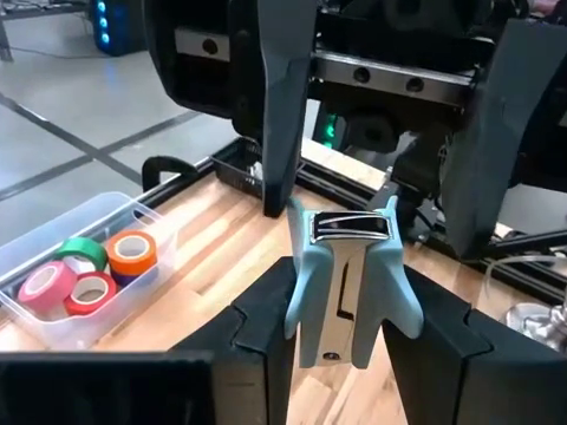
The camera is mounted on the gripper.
### Which is farther from the spot the photo was taken from, the surface at [422, 360] or the surface at [556, 116]?
The surface at [556, 116].

### From the camera, how far is the surface at [88, 272] (centimeters)?
Approx. 51.1 centimetres.

### What is the depth value of the surface at [32, 20] (centimeters)?
Approx. 362.6 centimetres.

### Say the depth of the surface at [246, 210]. [centimeters]
Approx. 71.5 centimetres.

### Could you estimate how far the surface at [13, 224] is from the camera (centimeters)?
Approx. 171.0 centimetres.

### For this image, determine the depth of the surface at [7, 319]. [centimeters]
Approx. 47.8 centimetres.

